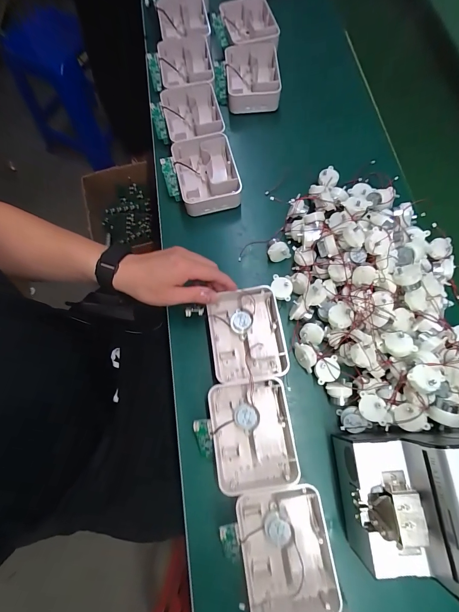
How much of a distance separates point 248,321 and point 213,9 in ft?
2.211

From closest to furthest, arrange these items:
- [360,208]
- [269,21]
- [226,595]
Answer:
[226,595], [360,208], [269,21]

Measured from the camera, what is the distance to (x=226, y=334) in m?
0.444

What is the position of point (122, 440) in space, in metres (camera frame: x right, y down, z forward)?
(-0.176, 0.222, 0.491)

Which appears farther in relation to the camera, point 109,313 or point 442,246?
point 442,246

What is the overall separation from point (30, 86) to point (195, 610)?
1.646 metres

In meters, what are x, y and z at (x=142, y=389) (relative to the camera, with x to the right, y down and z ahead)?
(-0.157, 0.151, 0.537)

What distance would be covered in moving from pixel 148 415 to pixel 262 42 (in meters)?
0.731

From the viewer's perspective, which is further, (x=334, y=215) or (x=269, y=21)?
(x=269, y=21)

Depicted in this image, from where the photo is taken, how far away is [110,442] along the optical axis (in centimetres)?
48.1

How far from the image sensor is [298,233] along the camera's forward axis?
0.451 meters

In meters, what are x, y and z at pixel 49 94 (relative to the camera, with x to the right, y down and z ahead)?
(-0.707, -0.832, 1.169)

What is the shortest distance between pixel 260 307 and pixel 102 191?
931mm

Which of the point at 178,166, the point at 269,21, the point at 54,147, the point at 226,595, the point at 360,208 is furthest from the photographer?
the point at 54,147

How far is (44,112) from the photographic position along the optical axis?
1.229 m

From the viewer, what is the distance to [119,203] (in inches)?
43.47

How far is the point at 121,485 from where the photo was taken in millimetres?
462

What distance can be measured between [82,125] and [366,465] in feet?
4.961

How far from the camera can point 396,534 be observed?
0.288 m

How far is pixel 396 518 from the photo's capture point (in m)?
0.288

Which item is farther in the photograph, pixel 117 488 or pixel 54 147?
pixel 54 147

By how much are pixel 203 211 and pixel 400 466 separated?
44.2 cm

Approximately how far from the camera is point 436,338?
387mm
